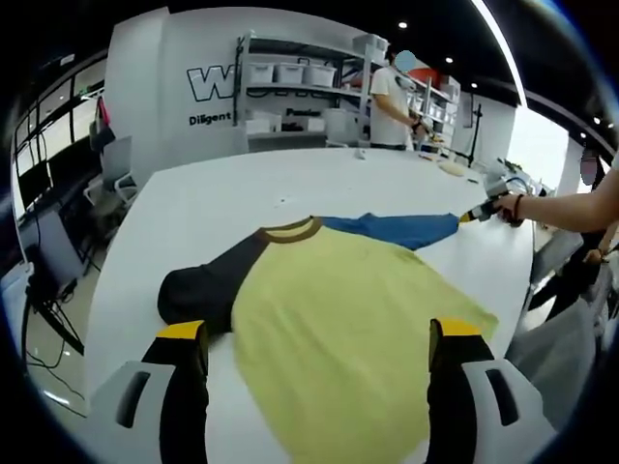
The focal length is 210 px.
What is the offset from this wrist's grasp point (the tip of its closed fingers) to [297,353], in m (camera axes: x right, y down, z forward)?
(-0.017, 0.093, 0.087)

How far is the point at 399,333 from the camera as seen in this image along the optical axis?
0.234m

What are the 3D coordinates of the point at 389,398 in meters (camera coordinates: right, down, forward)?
(0.085, 0.187, 0.161)

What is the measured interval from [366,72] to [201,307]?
111.03 inches

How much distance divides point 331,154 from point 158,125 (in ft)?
6.956

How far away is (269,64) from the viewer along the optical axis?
153.3cm

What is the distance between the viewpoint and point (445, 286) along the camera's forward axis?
304 mm

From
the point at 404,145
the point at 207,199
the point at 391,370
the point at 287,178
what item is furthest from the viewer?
the point at 404,145

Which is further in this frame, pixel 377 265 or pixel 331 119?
pixel 331 119

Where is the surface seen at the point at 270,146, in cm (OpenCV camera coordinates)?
(-51.2, -100.8, 224.3)

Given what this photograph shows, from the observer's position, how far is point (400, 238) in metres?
0.415

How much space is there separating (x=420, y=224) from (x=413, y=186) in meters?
0.339

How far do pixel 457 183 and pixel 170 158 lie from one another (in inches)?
109.18

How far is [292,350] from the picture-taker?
0.701ft

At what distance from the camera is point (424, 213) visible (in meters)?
0.538

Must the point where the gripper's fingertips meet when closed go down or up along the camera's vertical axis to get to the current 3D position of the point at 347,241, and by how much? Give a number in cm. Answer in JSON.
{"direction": "up", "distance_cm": 3.2}

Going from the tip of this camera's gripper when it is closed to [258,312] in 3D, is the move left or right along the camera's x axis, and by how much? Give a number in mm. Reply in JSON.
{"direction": "left", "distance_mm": 71}

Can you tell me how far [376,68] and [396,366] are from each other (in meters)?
3.146

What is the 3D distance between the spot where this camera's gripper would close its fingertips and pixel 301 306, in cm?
15.3

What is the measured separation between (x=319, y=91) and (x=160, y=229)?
289.1cm

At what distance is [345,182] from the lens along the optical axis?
0.684m

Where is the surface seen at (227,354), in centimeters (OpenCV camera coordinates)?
(-10.3, 14.7, 19.9)

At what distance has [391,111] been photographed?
3.926ft

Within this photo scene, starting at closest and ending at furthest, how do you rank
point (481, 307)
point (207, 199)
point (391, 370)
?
point (391, 370) < point (481, 307) < point (207, 199)

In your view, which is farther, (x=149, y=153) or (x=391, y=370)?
(x=149, y=153)

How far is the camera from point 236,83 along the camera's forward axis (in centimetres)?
187.2

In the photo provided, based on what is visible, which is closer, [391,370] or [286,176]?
[391,370]
